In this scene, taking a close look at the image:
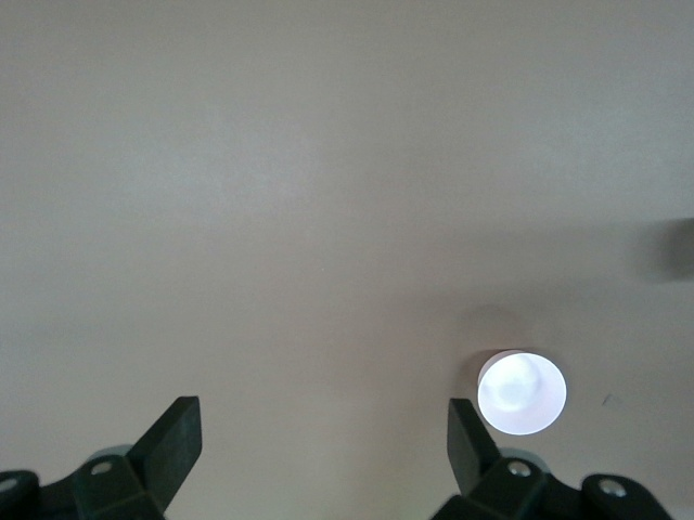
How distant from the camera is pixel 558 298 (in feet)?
1.901

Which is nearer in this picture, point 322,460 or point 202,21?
point 202,21

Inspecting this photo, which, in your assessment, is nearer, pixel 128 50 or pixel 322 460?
pixel 128 50

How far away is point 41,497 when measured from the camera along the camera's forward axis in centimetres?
10.3

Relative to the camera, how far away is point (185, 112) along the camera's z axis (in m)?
0.567

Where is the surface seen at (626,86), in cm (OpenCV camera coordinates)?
(35.6, -23.1, 53.7)

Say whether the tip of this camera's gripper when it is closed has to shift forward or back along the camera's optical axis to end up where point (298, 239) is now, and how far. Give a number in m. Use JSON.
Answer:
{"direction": "forward", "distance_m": 0.420}

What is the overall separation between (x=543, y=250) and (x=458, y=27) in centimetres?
31.5

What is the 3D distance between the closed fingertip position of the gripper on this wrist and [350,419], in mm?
484

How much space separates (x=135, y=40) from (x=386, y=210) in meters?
0.407

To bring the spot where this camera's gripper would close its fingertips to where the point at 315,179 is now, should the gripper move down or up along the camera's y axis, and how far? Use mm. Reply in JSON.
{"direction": "up", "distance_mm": 178}

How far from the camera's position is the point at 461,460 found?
13.3 cm

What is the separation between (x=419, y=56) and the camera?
21.42 inches

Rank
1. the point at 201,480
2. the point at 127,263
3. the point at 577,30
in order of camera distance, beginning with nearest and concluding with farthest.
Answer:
the point at 577,30 → the point at 127,263 → the point at 201,480

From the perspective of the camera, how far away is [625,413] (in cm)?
59.9

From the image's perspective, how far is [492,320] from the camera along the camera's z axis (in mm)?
588

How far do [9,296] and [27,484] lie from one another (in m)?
0.669

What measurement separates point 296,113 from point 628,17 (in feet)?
1.436

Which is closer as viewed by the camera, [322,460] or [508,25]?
[508,25]

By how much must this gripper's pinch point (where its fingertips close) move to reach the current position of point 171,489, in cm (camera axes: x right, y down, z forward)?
(-4.4, 0.6, -3.8)

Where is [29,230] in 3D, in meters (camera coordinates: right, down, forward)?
(-0.462, -0.050, 0.600)

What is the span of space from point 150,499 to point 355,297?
0.502 m

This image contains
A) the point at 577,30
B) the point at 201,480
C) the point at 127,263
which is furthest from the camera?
the point at 201,480

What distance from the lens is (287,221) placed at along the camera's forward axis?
1.907 feet

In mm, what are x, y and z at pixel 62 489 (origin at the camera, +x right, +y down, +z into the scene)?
(-74, 58, 108)

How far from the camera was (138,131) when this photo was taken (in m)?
0.573

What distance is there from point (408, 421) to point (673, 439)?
1.255 feet
